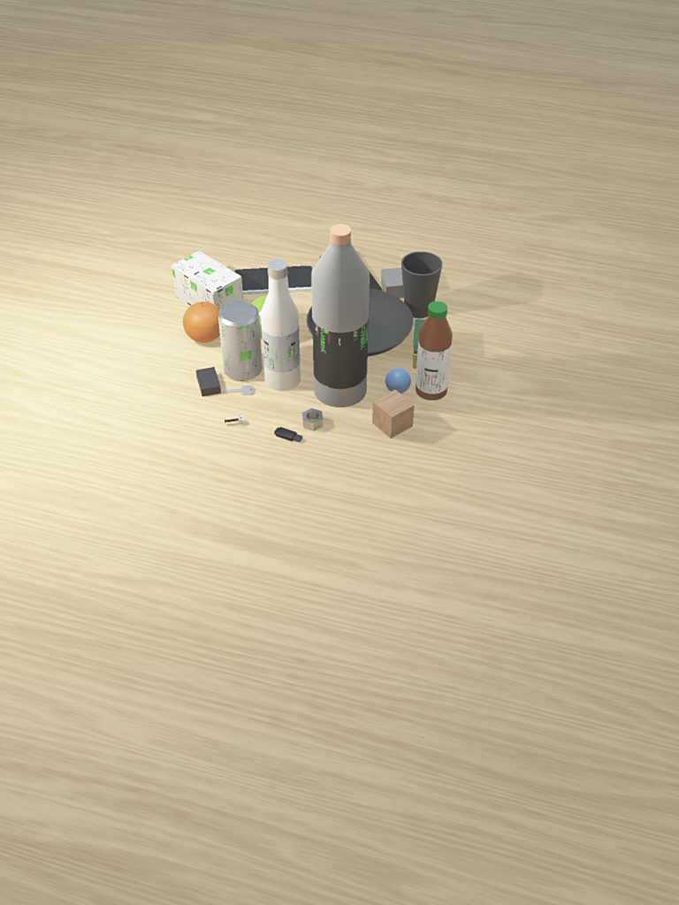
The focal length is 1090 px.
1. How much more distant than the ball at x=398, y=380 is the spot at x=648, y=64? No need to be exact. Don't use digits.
Ninety centimetres.
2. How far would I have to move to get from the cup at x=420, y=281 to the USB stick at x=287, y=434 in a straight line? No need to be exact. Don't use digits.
Thirty-eight centimetres.
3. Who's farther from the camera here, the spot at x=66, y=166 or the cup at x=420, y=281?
The spot at x=66, y=166.
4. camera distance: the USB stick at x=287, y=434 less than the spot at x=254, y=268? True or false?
True.
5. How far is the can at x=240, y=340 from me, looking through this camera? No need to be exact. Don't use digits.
One hundred seventy-seven centimetres.
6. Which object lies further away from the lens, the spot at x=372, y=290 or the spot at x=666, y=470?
The spot at x=372, y=290.
